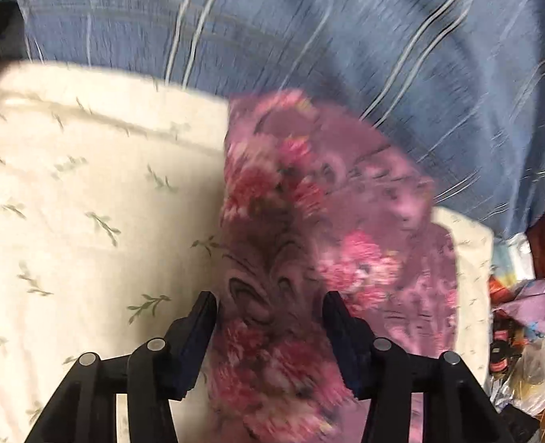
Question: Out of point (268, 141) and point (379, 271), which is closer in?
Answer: The closer one is point (268, 141).

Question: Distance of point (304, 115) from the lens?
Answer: The camera is 5.3 inches from point (304, 115).

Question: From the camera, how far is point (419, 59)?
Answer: That's 5.3 inches.

